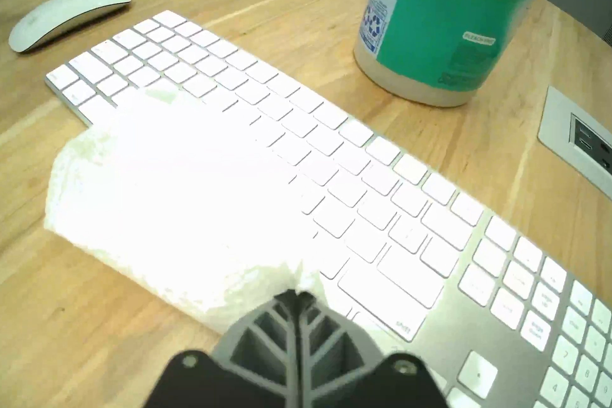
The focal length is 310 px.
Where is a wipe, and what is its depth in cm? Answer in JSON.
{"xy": [175, 189], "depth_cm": 13.5}
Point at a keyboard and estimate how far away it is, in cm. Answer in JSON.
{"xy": [399, 189], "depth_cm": 16.3}
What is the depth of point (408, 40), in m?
0.185
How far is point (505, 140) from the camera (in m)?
0.215
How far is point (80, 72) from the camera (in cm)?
18.5
